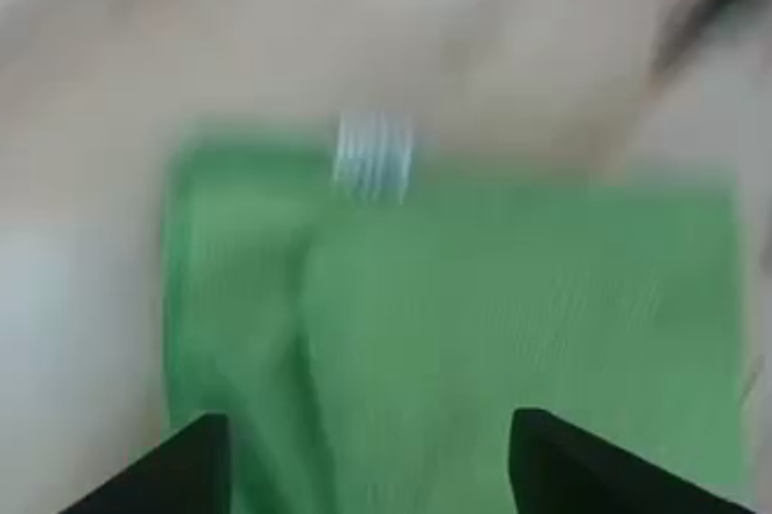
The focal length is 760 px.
Q: How far forward must the end effector still travel before its fingertips come level with the green towel seen at column 380, row 319, in m?
A: approx. 0.062 m
